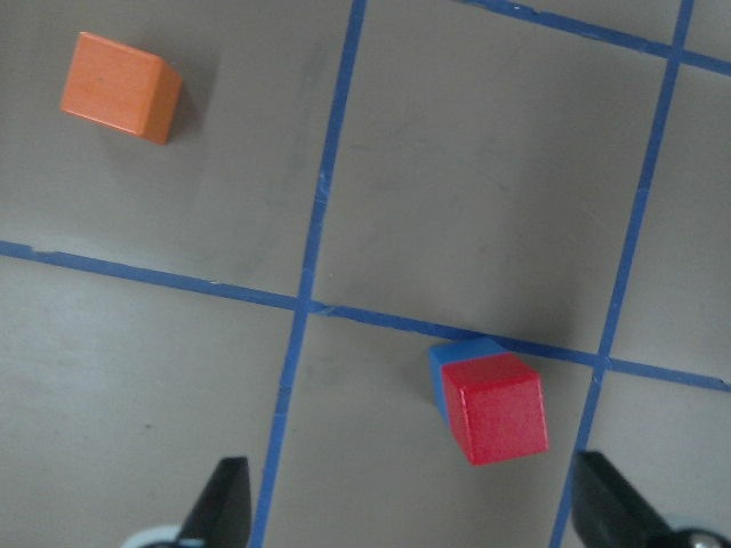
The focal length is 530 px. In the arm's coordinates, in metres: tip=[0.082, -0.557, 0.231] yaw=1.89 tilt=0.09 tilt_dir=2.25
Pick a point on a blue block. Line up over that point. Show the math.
Blue block: pixel (463, 351)
Spot straight below the gripper: (357, 333)
Error right in the image ≈ 0.074 m
Error up in the image ≈ -0.011 m
Image right, in the arm's axes = (cos(yaw), sin(yaw)) = (cos(1.89), sin(1.89)) = (-0.314, 0.949)
Image up, in the arm's axes = (-sin(yaw), cos(yaw)) = (-0.949, -0.314)
Move = error right * image right + error up * image up = 0.074 * (-0.314, 0.949) + (-0.011) * (-0.949, -0.314) = (-0.013, 0.074) m
Target = tip + move = (0.082, -0.557) + (-0.013, 0.074) = (0.069, -0.483) m
Length of the move = sqrt((-0.013)^2 + 0.074^2) = 0.075 m
Lined up before moving (within 0.02 m)? 0.075 >= 0.02, so no
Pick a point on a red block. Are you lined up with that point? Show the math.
Red block: pixel (493, 394)
Spot straight below the gripper: (357, 333)
Error right in the image ≈ 0.075 m
Error up in the image ≈ -0.024 m
Image right, in the arm's axes = (cos(yaw), sin(yaw)) = (cos(1.89), sin(1.89)) = (-0.314, 0.949)
Image up, in the arm's axes = (-sin(yaw), cos(yaw)) = (-0.949, -0.314)
Move = error right * image right + error up * image up = 0.075 * (-0.314, 0.949) + (-0.024) * (-0.949, -0.314) = (-0.001, 0.079) m
Target = tip + move = (0.082, -0.557) + (-0.001, 0.079) = (0.081, -0.478) m
Length of the move = sqrt((-0.001)^2 + 0.079^2) = 0.079 m
Lined up (within 0.02 m)? 0.079 >= 0.02, so no
